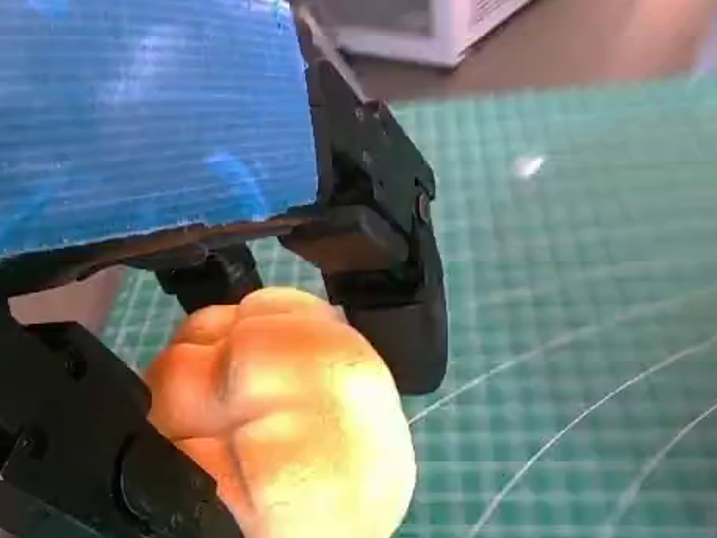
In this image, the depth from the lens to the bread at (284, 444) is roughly 116 mm.
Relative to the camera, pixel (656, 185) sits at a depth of 256 mm.
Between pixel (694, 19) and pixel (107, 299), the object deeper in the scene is pixel (694, 19).
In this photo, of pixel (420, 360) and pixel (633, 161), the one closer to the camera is pixel (420, 360).
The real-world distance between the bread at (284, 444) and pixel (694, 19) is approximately 1597 mm.
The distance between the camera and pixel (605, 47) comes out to 1375 mm.
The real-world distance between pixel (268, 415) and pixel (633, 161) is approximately 211 mm.
